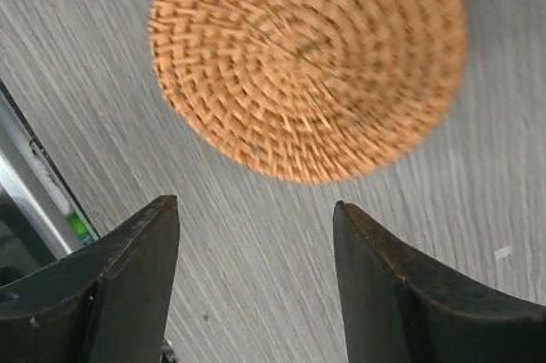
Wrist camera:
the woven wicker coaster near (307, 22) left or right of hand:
right
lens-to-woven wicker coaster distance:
15 centimeters
